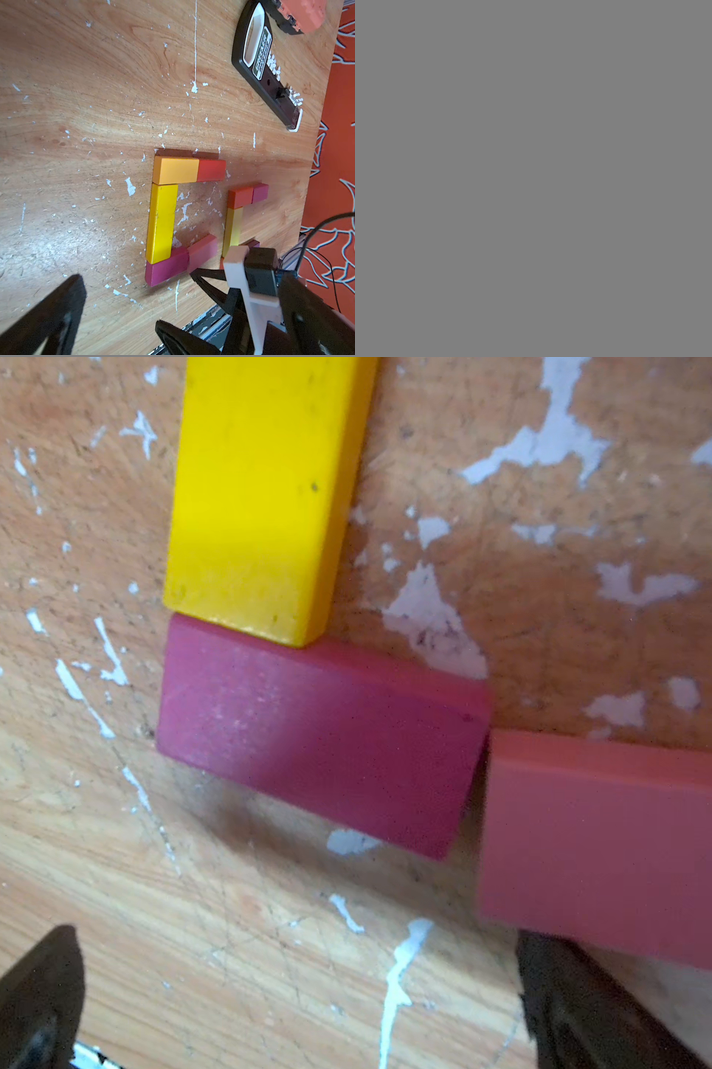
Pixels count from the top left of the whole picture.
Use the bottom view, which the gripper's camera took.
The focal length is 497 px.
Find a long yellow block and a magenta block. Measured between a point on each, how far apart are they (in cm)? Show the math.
Long yellow block: pixel (275, 427), depth ≈ 8.1 cm
Magenta block: pixel (320, 741), depth ≈ 8.9 cm
Difference across the image ≈ 4.9 cm
Depth difference = 8.9 − 8.1 = 0.8 cm
Total distance = √(difference across the image² + depth difference²) = √(4.9² + 0.8²) = 5.0 cm
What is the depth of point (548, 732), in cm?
9.1
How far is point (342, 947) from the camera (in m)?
0.116
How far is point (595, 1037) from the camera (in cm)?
7.4
